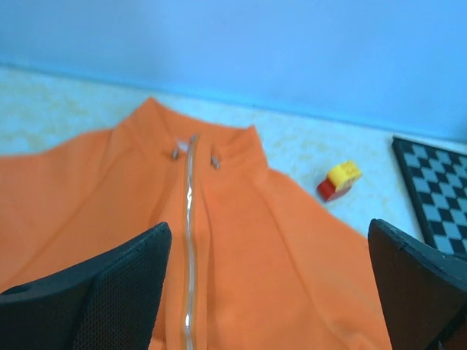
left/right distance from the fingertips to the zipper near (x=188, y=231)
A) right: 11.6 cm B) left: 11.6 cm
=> B) left: 11.6 cm
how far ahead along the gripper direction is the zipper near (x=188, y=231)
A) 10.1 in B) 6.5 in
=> B) 6.5 in
